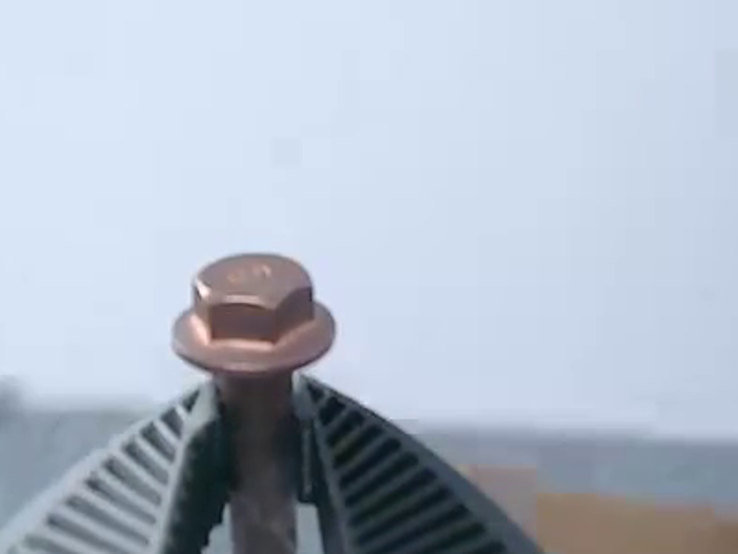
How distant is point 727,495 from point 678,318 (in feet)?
0.339

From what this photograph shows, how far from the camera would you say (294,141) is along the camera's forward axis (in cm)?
46.5

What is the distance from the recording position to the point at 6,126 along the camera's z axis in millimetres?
454

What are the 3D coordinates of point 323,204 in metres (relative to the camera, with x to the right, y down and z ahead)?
(-0.026, -0.042, 0.478)

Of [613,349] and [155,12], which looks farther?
[613,349]

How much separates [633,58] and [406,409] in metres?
0.243

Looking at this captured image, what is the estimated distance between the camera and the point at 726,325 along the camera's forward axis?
1.685 feet

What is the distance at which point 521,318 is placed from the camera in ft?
1.663

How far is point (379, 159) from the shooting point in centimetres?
47.1

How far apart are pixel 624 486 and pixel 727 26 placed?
0.837ft

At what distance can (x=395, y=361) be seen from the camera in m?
0.512

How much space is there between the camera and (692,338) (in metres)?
0.515

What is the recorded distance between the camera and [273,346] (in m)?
0.107

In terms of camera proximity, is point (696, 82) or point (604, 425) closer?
point (696, 82)

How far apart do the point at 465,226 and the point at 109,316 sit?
0.218 metres

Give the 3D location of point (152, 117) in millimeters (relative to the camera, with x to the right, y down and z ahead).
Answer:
(-121, -89, 456)

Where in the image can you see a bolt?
[255,322]
